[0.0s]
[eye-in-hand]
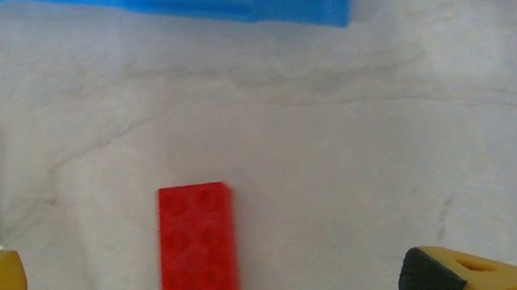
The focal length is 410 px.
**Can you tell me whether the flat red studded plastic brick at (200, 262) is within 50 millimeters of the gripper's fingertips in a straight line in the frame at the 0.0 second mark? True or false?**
false

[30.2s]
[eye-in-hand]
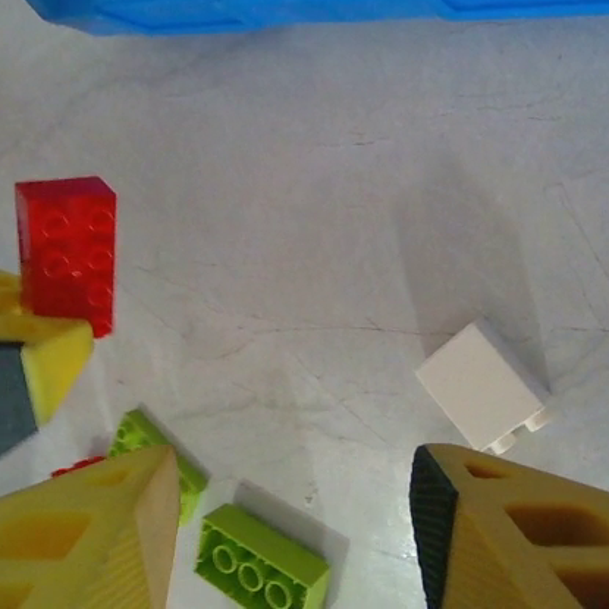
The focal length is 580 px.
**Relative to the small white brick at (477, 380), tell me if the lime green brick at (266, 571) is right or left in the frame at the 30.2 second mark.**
left

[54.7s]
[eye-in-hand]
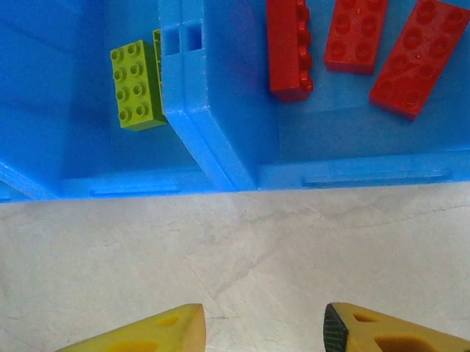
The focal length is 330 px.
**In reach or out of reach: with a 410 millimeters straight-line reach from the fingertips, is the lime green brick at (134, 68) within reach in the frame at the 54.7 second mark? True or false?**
true

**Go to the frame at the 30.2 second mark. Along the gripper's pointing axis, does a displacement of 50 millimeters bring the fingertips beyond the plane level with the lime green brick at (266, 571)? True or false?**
false

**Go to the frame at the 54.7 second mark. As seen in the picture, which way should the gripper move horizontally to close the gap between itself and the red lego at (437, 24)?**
right

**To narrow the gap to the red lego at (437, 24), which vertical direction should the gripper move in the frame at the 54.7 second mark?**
up

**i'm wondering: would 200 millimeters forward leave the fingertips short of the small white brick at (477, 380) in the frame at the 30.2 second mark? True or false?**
false

